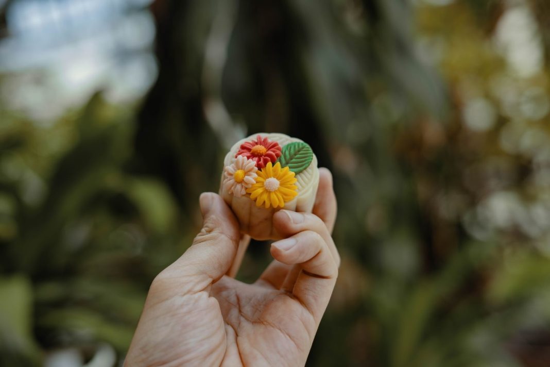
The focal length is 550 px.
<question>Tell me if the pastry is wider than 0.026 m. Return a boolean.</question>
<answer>True</answer>
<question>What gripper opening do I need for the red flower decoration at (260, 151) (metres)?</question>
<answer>0.021</answer>
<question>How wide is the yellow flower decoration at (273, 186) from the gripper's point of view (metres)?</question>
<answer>0.024</answer>
